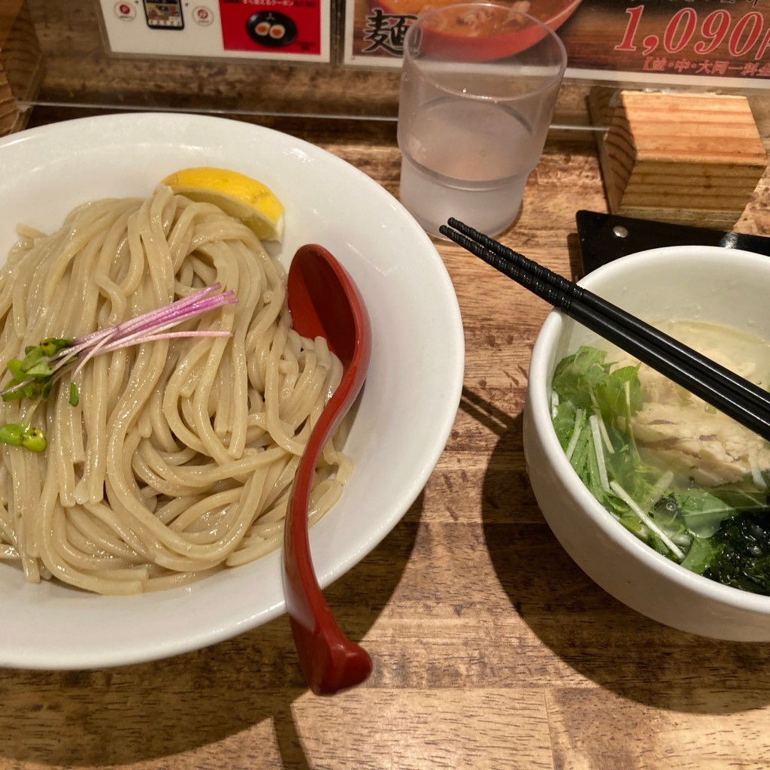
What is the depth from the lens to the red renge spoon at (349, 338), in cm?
26.8
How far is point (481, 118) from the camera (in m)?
0.393
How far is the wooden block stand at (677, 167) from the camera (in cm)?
41.1
